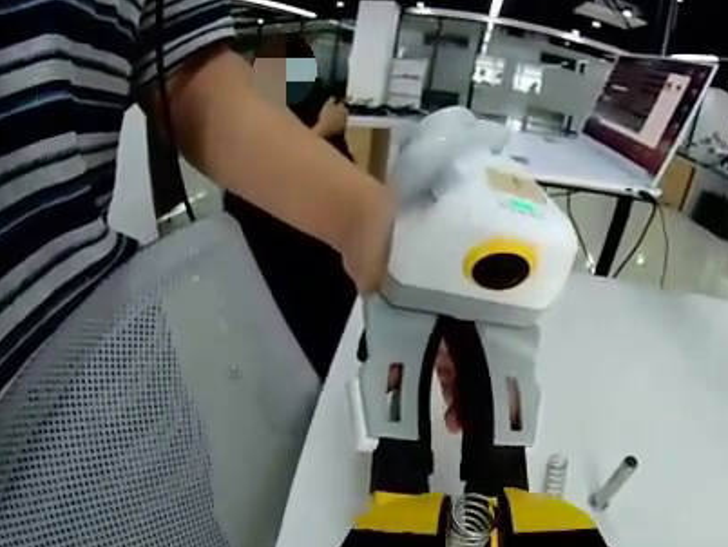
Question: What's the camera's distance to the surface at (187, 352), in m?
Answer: About 0.226 meters.

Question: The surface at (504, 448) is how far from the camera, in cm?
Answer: About 14.1 centimeters.

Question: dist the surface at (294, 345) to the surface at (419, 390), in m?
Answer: About 0.189 meters.

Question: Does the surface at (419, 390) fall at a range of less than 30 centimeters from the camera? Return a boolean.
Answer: True

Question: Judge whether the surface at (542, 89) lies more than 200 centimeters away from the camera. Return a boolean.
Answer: True

